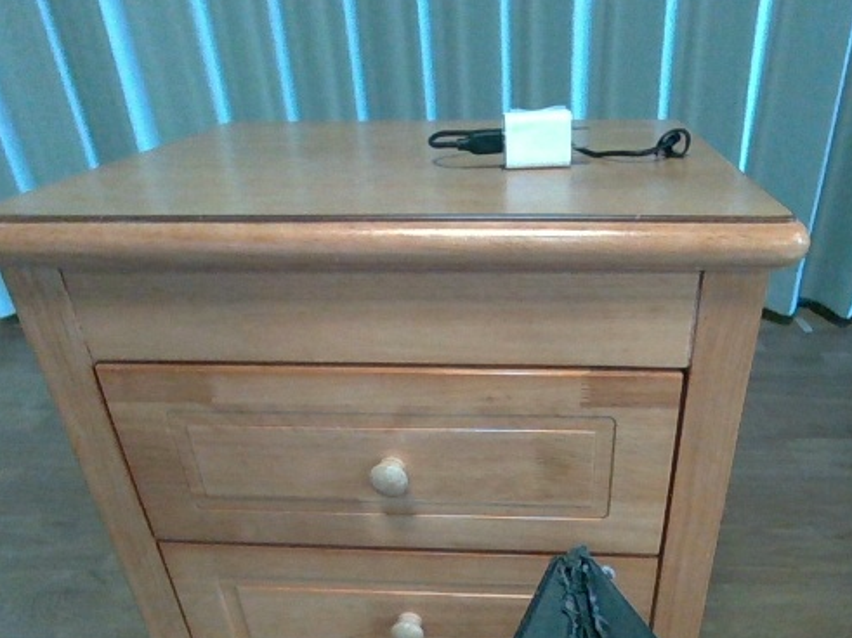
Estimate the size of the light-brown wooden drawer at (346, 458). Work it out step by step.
Actual span ≈ 36.1 cm
Opposite edges: (126, 455), (671, 463)
Apparent span = √((671 − 126)² + (463 − 455)²) = 545 px
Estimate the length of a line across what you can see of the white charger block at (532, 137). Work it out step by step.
Actual span ≈ 4.5 cm
Opposite edges: (505, 137), (570, 137)
Apparent span = 570 − 505 = 65 px
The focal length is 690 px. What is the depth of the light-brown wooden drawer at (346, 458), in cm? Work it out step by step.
Depth = focal length × actual span ÷ apparent span = 690 × 36.1 ÷ 545 = 45.7 cm
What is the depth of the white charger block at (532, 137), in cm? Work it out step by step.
Depth = focal length × actual span ÷ apparent span = 690 × 4.5 ÷ 65 = 47.8 cm
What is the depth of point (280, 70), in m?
1.249
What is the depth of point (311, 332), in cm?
41.1
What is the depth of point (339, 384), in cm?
42.7
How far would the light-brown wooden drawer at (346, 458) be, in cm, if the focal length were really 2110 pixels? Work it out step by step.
Depth = focal length × actual span ÷ apparent span = 2110 × 36.1 ÷ 545 = 139.8 cm
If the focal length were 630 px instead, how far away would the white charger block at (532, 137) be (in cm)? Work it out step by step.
Depth = focal length × actual span ÷ apparent span = 630 × 4.5 ÷ 65 = 43.6 cm
